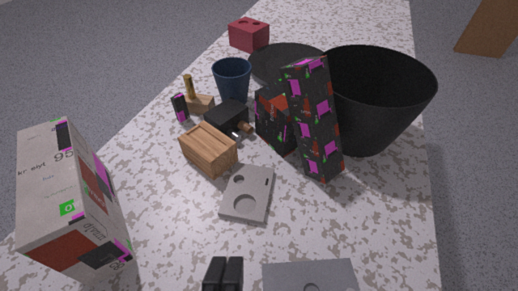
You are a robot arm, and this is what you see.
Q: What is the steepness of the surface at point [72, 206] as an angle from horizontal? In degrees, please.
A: Approx. 0°
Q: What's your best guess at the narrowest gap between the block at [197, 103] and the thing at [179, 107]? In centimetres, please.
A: Approx. 1 cm
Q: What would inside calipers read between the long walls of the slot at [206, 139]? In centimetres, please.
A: Approx. 3 cm
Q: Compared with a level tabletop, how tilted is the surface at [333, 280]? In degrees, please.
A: Approx. 0°
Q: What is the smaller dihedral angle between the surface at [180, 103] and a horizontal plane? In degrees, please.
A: Approx. 90°
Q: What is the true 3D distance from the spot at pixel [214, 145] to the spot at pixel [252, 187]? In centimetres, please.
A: Approx. 10 cm
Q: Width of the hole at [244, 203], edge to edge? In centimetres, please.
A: Approx. 3 cm
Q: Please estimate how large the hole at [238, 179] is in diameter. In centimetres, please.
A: Approx. 2 cm
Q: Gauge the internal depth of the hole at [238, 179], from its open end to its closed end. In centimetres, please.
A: Approx. 1 cm
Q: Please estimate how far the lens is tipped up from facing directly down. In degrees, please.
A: Approx. 42°
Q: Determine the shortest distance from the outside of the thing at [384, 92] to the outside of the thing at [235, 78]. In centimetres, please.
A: Approx. 13 cm
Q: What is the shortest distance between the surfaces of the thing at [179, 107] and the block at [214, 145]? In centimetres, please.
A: Approx. 8 cm
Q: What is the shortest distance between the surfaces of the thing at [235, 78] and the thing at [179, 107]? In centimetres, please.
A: Approx. 7 cm
